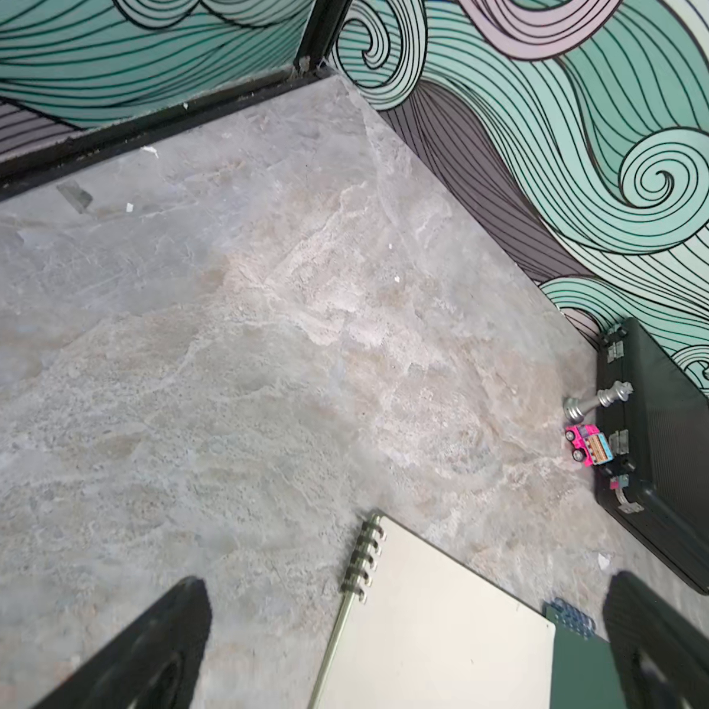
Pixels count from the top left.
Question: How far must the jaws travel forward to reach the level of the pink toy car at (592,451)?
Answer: Roughly 29.5cm ahead of the tips.

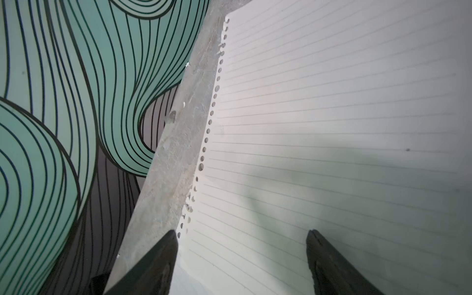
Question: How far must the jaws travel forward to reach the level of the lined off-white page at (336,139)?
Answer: Roughly 3.1cm ahead of the tips.

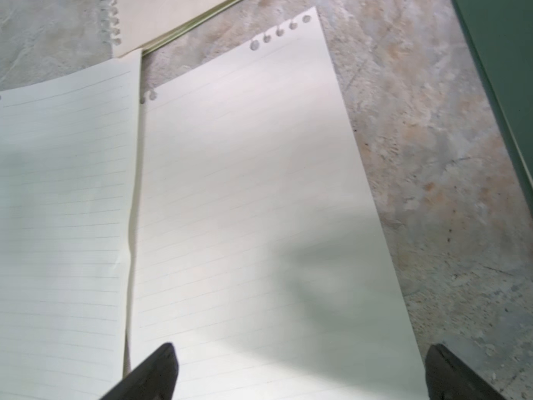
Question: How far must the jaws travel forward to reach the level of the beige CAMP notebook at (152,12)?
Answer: Roughly 19.2cm ahead of the tips.

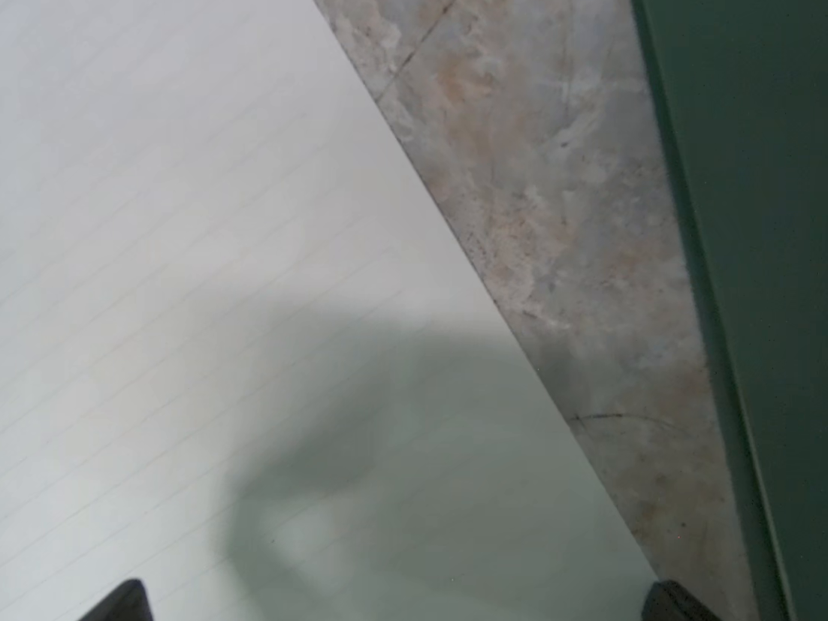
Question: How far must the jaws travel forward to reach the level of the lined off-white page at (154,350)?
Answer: Roughly 4.1cm ahead of the tips.

